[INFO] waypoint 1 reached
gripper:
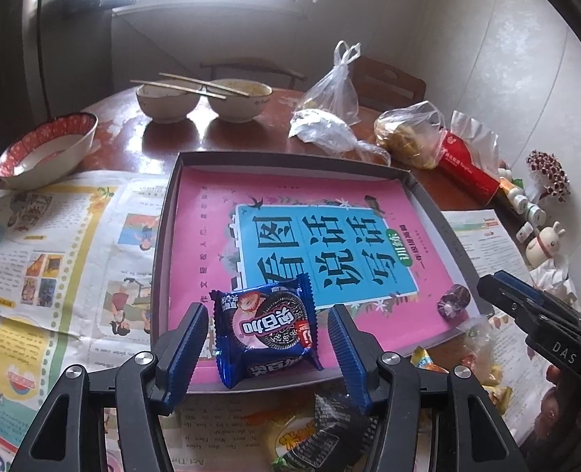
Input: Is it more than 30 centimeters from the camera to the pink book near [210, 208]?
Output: No
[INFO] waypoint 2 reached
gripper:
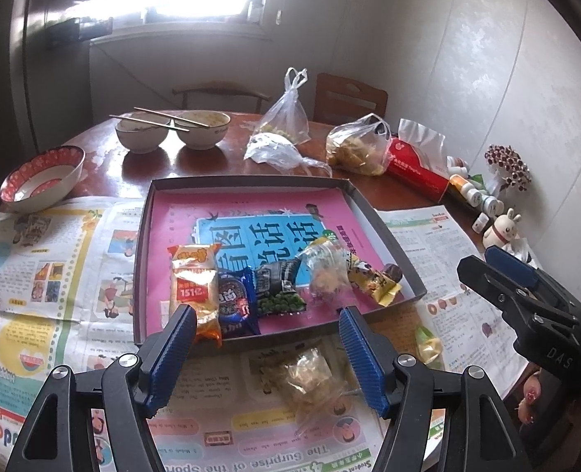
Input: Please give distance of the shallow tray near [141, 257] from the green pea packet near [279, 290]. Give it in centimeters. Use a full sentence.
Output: The shallow tray near [141, 257] and the green pea packet near [279, 290] are 14.2 centimeters apart.
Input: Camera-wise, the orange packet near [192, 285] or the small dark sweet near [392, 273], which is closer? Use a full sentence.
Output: In this photo, of the orange packet near [192, 285] and the small dark sweet near [392, 273], the one closer to the camera is the orange packet.
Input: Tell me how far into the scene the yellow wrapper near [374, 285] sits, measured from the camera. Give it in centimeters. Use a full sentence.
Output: The camera sees the yellow wrapper near [374, 285] at a depth of 25.2 centimeters.
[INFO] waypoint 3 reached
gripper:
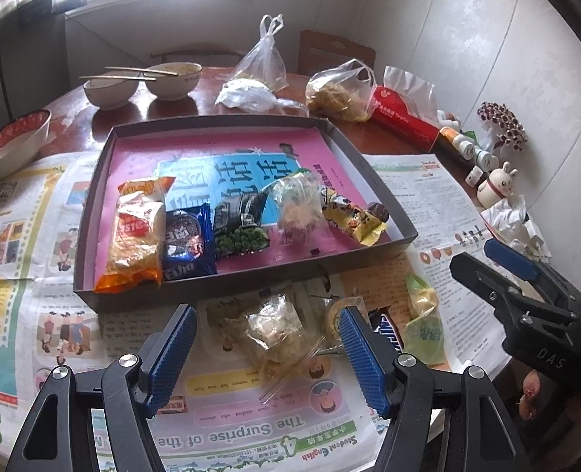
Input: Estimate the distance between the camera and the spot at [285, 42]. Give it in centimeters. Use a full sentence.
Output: The spot at [285, 42] is at a depth of 105.0 centimeters.
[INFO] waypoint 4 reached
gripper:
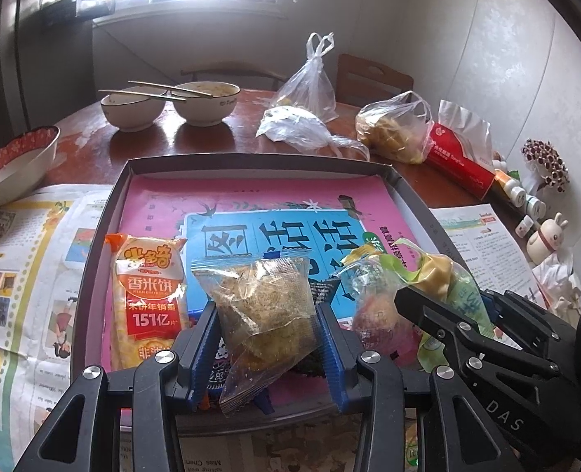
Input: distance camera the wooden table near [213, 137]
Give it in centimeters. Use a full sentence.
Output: In this image, the depth of the wooden table near [213, 137] is roughly 34.9 centimeters.
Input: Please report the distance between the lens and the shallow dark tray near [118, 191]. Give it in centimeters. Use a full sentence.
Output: The camera depth at the shallow dark tray near [118, 191] is 18.2 centimeters.
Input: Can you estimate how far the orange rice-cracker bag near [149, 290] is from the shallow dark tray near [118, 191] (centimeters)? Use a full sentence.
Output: The shallow dark tray near [118, 191] and the orange rice-cracker bag near [149, 290] sit about 12.7 centimeters from each other.
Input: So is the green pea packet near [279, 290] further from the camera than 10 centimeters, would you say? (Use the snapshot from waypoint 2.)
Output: Yes
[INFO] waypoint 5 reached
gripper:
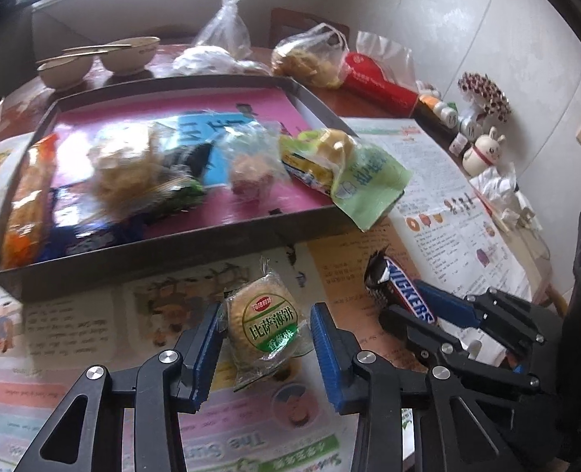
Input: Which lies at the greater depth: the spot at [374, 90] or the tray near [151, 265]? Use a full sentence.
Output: As for the spot at [374, 90] and the tray near [151, 265], the farther away is the spot at [374, 90].
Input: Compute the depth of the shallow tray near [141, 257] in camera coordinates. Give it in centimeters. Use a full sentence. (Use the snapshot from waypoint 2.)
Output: The shallow tray near [141, 257] is at a depth of 22.3 centimeters.
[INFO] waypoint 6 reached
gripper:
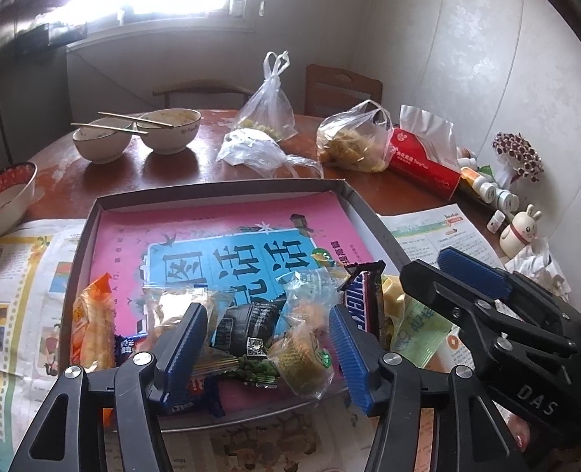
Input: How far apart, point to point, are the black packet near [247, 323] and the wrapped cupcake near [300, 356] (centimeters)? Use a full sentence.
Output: Measured in 3D, the distance from the black packet near [247, 323] to the wrapped cupcake near [300, 356] is 4.2 centimeters.
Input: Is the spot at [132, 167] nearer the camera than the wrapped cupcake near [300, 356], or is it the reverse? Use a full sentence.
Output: In this photo, of the spot at [132, 167] and the wrapped cupcake near [300, 356], the one closer to the camera is the wrapped cupcake near [300, 356].
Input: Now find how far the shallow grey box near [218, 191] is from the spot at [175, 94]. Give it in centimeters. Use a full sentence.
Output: The 3D distance between the spot at [175, 94] and the shallow grey box near [218, 191] comes to 104.1 centimeters.
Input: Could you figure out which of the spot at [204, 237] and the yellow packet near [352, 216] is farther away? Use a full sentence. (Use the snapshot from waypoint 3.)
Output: For the spot at [204, 237] versus the yellow packet near [352, 216], the deeper object is the yellow packet near [352, 216].
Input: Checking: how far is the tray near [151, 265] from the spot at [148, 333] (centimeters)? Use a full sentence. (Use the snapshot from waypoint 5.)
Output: The distance of the tray near [151, 265] from the spot at [148, 333] is about 3.9 centimeters.
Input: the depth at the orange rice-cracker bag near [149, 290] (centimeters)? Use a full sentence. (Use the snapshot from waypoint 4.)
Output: The orange rice-cracker bag near [149, 290] has a depth from the camera of 10.8 centimeters.
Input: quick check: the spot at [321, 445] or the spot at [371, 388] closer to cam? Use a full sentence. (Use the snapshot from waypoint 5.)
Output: Depth-wise, of the spot at [321, 445] and the spot at [371, 388], the nearer is the spot at [371, 388].
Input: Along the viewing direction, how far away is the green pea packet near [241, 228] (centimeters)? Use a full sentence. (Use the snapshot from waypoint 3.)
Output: Measured from the camera, the green pea packet near [241, 228] is 18.8 centimeters away.
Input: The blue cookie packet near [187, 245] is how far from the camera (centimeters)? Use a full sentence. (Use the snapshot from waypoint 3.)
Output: Measured from the camera, the blue cookie packet near [187, 245] is 17.5 centimeters away.
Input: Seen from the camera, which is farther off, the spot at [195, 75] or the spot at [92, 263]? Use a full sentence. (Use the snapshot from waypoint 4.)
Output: Of the spot at [195, 75] and the spot at [92, 263], the more distant from the viewpoint is the spot at [195, 75].
